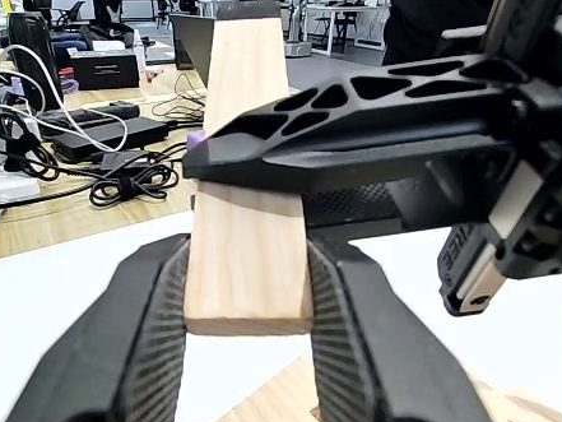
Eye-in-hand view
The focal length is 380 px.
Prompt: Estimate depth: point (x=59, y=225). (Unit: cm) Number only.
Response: 50.6

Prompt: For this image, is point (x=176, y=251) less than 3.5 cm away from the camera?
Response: no

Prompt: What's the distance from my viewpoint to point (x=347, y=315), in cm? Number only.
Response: 6.7

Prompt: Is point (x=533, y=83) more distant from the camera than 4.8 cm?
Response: yes

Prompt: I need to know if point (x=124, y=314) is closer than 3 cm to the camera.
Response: no

